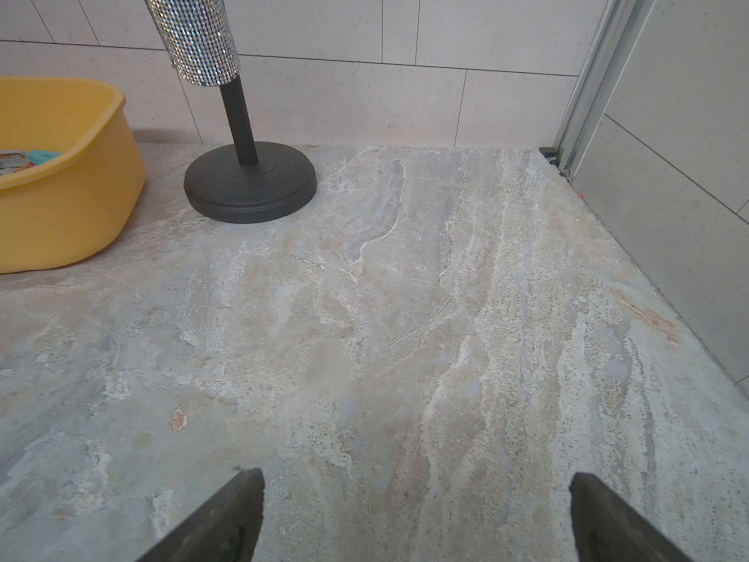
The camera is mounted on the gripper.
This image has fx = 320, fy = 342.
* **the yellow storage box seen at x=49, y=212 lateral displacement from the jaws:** 0.227 metres left
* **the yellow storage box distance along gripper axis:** 0.136 metres
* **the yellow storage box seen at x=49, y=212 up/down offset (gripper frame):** 0.047 metres up
